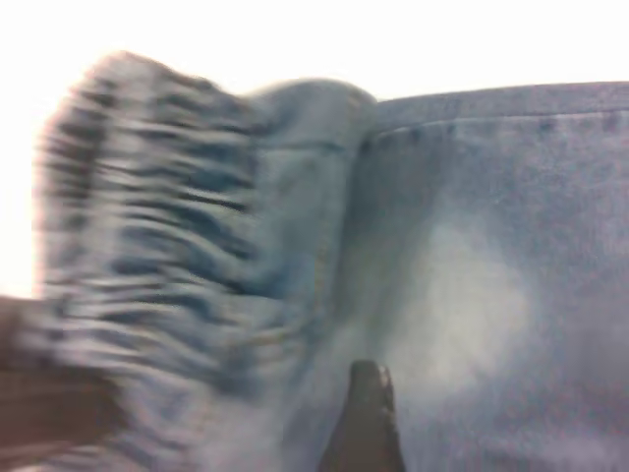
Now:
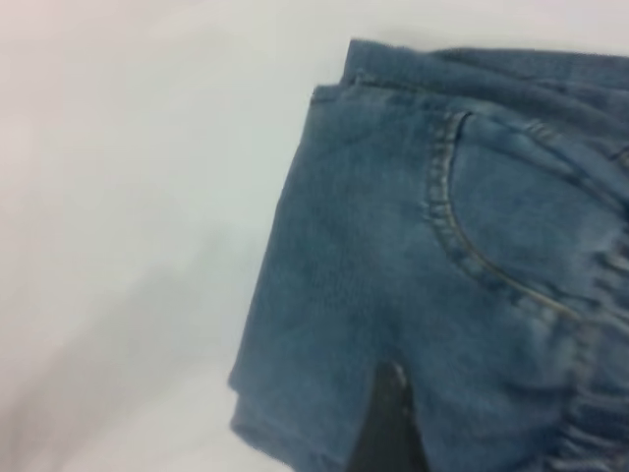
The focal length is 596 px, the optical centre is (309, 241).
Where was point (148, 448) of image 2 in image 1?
out of view
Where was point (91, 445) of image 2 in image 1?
out of view
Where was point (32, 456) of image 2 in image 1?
out of view
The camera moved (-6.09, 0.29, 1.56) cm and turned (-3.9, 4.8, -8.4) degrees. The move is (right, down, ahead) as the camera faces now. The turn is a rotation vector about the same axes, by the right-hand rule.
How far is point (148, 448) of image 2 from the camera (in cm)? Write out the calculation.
Match in image 1: out of view, so can't triangulate
Depth: about 37.9 cm
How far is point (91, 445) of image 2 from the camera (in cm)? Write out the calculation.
Match in image 1: out of view, so can't triangulate
Depth: about 40.2 cm
